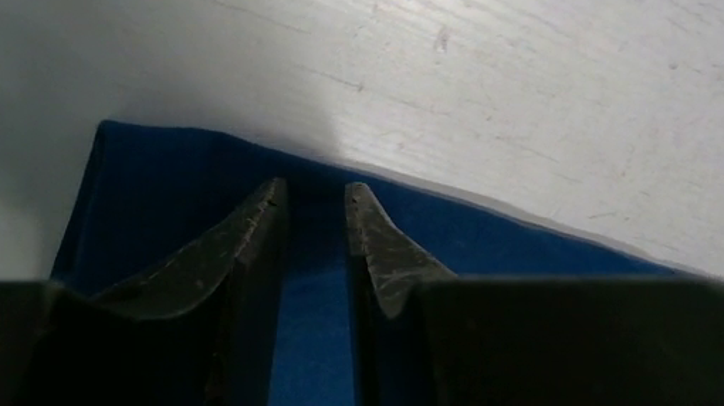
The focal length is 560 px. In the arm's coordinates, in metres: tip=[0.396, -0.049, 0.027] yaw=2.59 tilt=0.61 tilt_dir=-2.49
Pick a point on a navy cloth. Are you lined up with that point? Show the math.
Navy cloth: at (156, 186)
Spot straight below the gripper: (307, 180)
Offset right in the image ≈ -0.040 m
Offset up in the image ≈ 0.001 m
Image right, in the arm's axes = (cos(yaw), sin(yaw)) = (cos(2.59), sin(2.59)) = (-0.852, 0.524)
Image up, in the arm's axes = (-sin(yaw), cos(yaw)) = (-0.524, -0.852)
Move = offset right * image right + offset up * image up = -0.040 * (-0.852, 0.524) + 0.001 * (-0.524, -0.852) = (0.034, -0.022) m
Goal = tip + move = (0.396, -0.049) + (0.034, -0.022) = (0.430, -0.071) m
Distance to move = sqrt(0.034^2 + (-0.022)^2) = 0.040 m
Lined up (within 0.02 m)? 0.040 >= 0.02, so no
